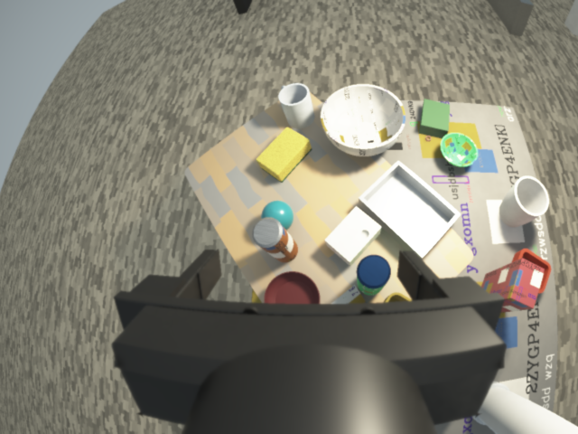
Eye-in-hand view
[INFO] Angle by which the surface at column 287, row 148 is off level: 0°
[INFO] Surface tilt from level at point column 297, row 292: 0°
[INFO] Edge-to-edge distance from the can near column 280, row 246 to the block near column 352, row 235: 5.9 cm
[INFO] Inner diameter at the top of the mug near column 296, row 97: 6.4 cm
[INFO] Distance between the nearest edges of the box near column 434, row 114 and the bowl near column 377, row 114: 5.4 cm
